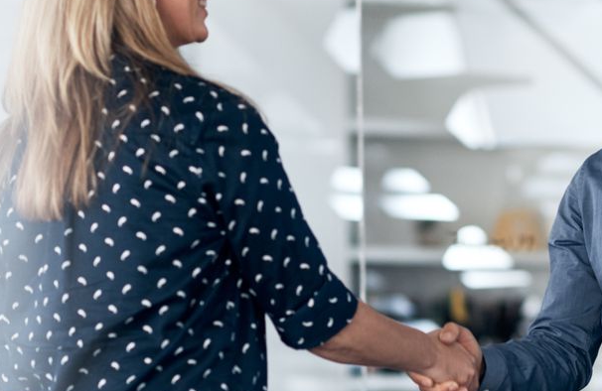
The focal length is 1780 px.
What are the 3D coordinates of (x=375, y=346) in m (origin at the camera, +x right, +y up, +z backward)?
(0.11, -0.22, -2.58)

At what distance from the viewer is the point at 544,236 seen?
6177mm

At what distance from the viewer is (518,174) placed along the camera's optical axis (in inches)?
249

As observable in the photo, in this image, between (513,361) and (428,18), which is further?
(428,18)

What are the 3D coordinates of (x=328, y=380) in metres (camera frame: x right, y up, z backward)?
(0.10, -0.66, -6.36)

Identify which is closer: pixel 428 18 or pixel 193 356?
pixel 193 356

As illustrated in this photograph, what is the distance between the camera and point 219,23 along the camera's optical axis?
241 inches

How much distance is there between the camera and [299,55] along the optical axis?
635 centimetres

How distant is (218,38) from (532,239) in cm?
130

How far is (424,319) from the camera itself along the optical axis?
21.2 ft

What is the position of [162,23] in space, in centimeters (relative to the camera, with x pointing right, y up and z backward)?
(-19, 24, -248)

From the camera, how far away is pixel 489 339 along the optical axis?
6.18 metres

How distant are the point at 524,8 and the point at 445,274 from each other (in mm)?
994

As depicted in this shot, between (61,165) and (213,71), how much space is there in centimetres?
328

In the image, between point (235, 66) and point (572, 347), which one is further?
point (235, 66)

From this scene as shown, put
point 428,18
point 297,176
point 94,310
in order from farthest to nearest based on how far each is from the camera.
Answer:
1. point 428,18
2. point 297,176
3. point 94,310

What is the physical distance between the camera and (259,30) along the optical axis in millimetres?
6273

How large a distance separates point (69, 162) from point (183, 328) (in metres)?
0.26

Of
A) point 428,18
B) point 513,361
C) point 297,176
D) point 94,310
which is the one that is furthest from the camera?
point 428,18

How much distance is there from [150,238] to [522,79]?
4244 mm

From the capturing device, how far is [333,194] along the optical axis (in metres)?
5.66

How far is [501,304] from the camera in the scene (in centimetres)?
612

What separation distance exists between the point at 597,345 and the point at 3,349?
1.25 meters
